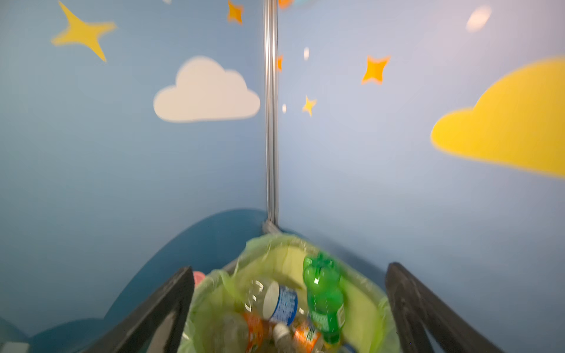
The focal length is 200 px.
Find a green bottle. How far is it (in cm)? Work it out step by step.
Location: (320, 275)
Edge pixels: (307, 302), (342, 295)
Apparent size = √((342 − 307)² + (302 − 295)²) = 36 px
True size ≈ 6.2 cm
Depth = focal length × true size / apparent size = 200 × 6.2 / 36 = 34.4 cm
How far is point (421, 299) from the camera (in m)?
0.071
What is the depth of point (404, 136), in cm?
37.3
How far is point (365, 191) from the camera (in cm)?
46.2
